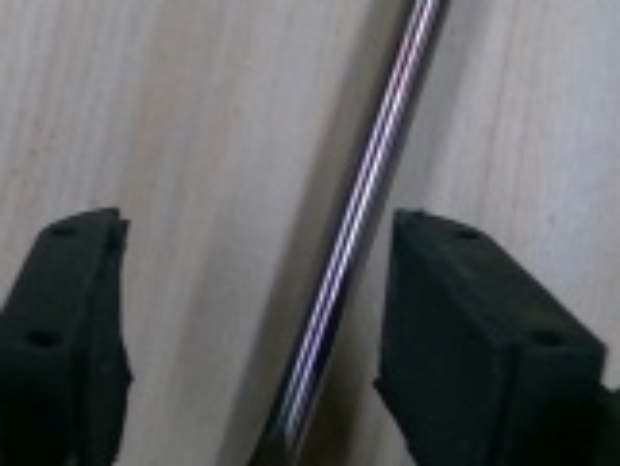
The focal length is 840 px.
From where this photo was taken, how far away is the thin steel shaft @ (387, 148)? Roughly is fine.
Looks like 5 inches.

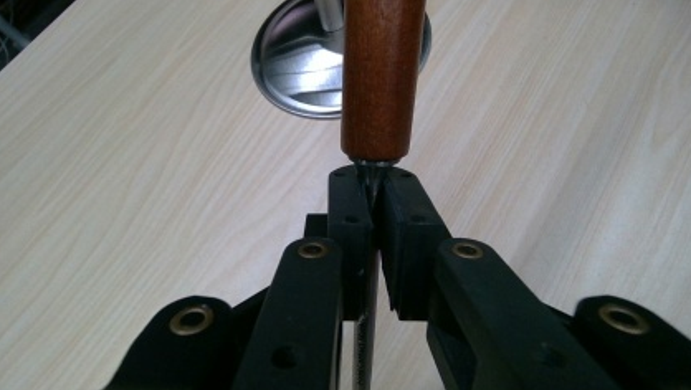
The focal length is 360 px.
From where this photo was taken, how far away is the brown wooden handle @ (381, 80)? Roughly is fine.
Looks like 3 inches.

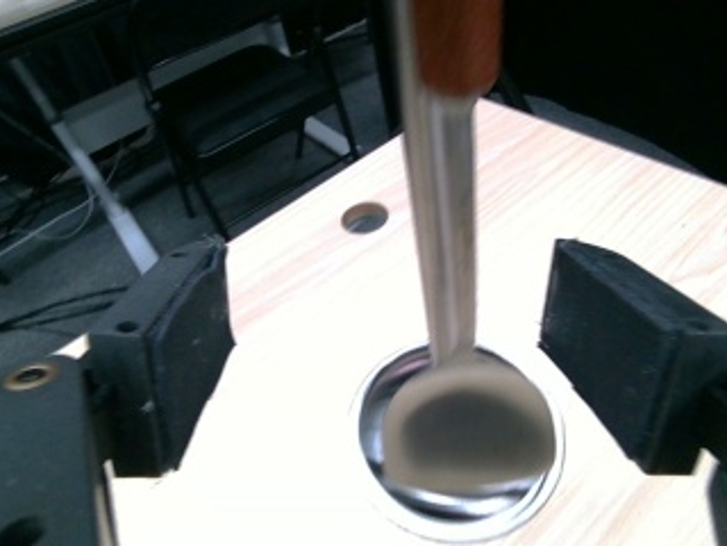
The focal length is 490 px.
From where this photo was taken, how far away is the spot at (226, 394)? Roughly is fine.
Looks like 16 inches.

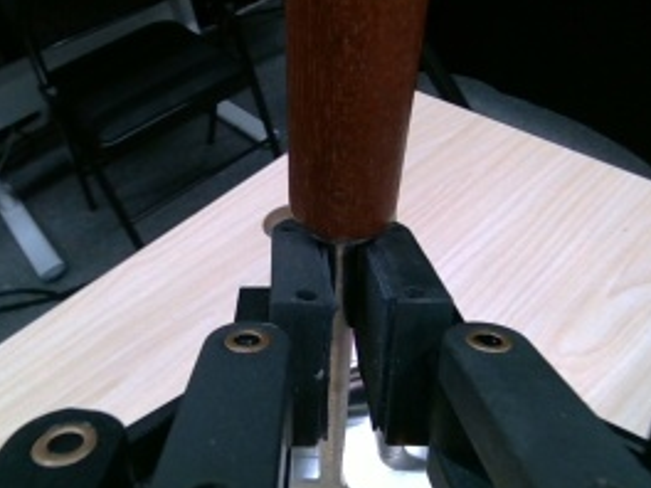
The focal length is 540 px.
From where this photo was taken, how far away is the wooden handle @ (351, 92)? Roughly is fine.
Looks like 3 inches.

